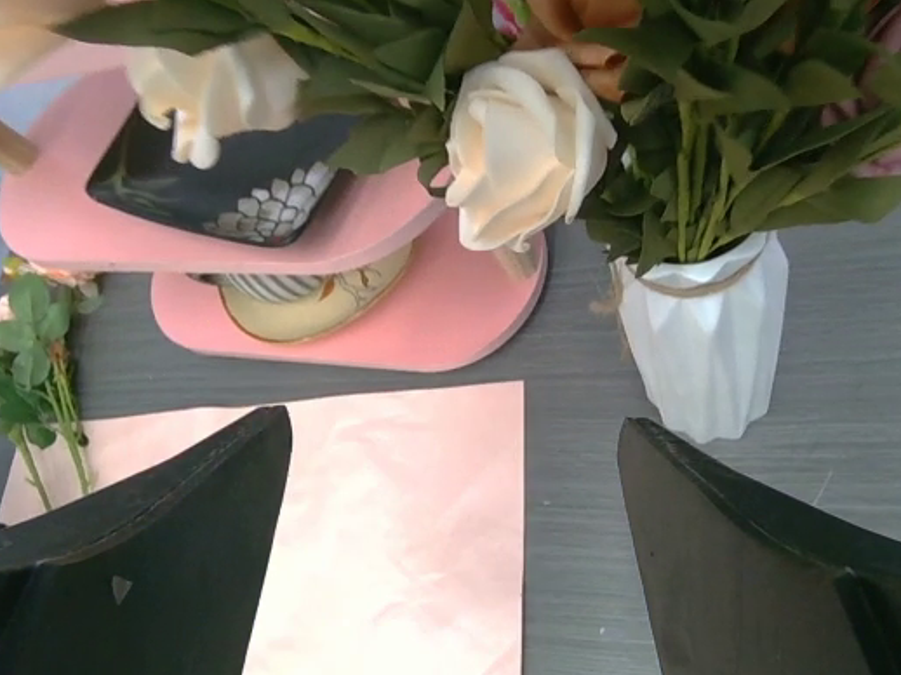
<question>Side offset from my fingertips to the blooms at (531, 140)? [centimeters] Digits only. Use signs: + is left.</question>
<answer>-1.8</answer>
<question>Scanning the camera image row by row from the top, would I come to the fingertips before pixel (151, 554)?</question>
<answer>yes</answer>
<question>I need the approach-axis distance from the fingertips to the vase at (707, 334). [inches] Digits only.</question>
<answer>4.5</answer>
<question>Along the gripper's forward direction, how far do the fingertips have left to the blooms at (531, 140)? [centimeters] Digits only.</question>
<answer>5.5</answer>
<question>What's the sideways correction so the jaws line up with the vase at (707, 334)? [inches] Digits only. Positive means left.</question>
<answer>-4.3</answer>
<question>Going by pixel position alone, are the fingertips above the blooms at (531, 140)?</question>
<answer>no</answer>
